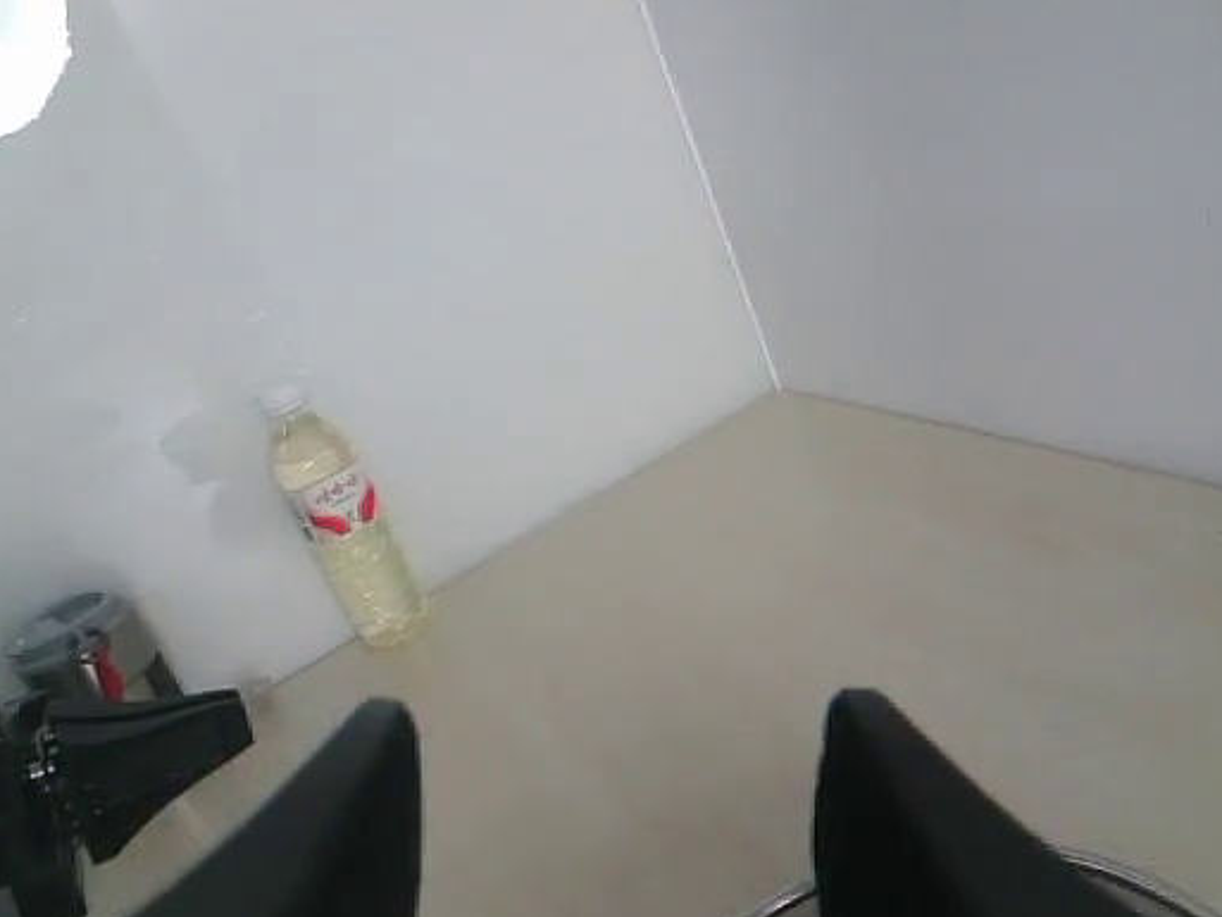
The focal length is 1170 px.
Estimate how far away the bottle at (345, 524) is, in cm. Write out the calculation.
Physical size ≈ 22.4 cm
Edge pixels: (274, 384), (403, 637)
Size in pixels = √((403 − 274)² + (637 − 384)²) = 284 px
Depth = focal length × physical size / size in pixels = 1170 × 22.4 / 284 = 92.3 cm
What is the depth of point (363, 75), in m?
0.882
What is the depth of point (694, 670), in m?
0.771
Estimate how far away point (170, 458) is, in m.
0.877
